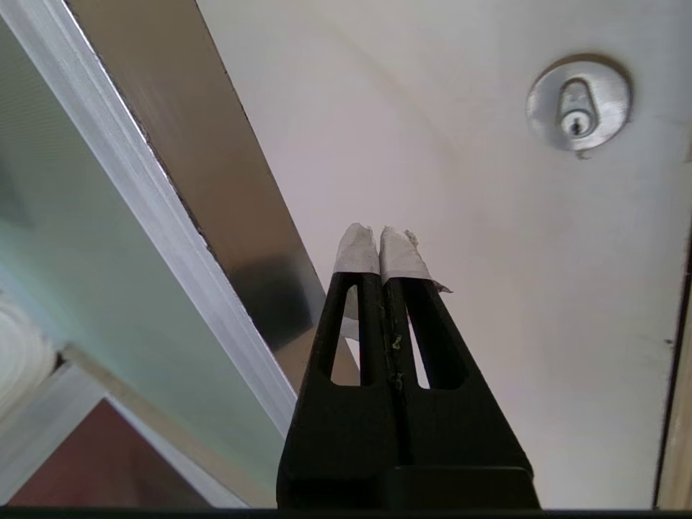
Estimate the camera's range to point (x=120, y=431). (in inches) 27.4
Guess how far point (x=74, y=389) is from the lens. (in inches) 24.8
Distance of point (x=58, y=465) from the lens (inches)? 24.5
Say the depth of point (x=22, y=396). (in inches) 23.7
